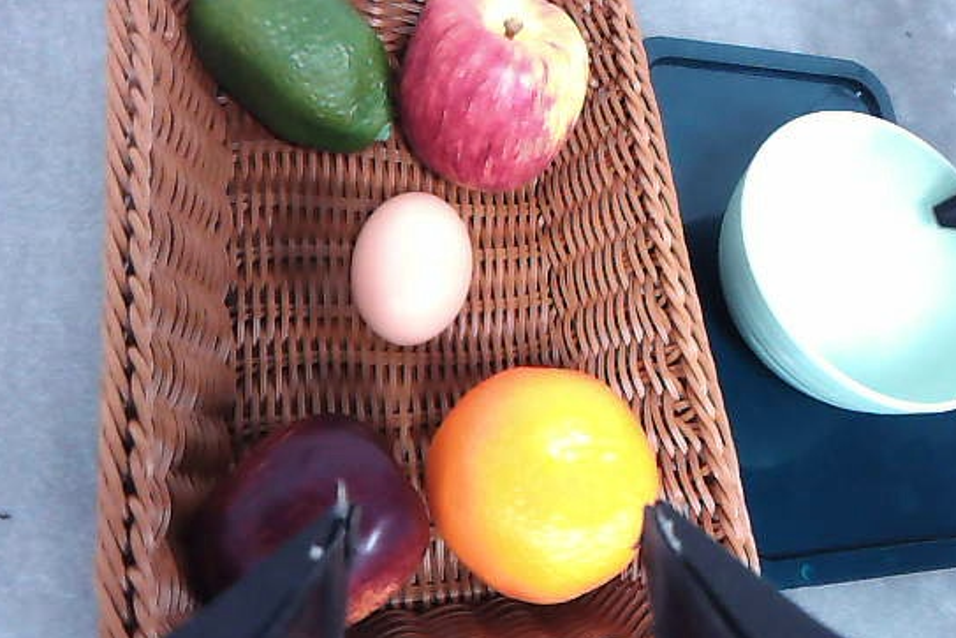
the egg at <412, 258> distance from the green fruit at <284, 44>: 3.4 in
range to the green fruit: 11.0 in
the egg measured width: 1.7 in
